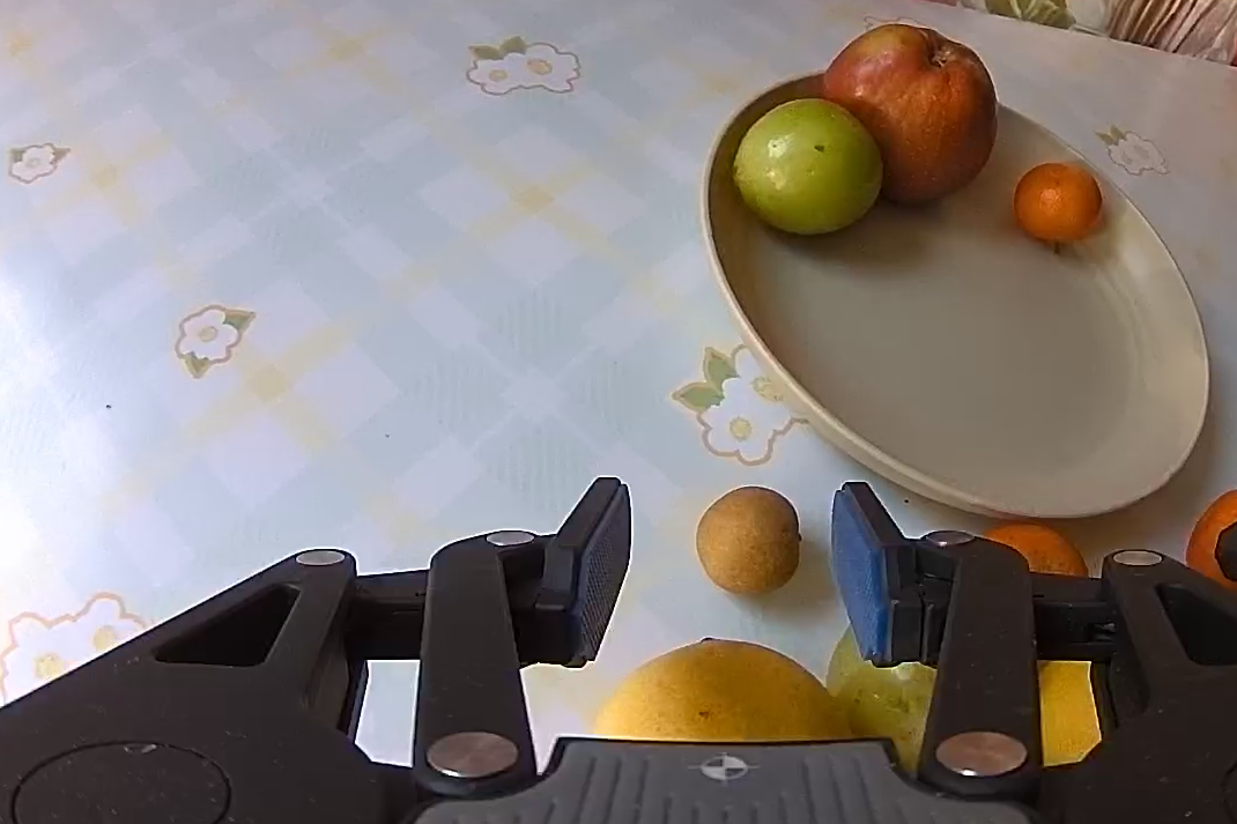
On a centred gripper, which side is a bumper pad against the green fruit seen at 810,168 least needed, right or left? left
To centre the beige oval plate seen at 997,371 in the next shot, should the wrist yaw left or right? right
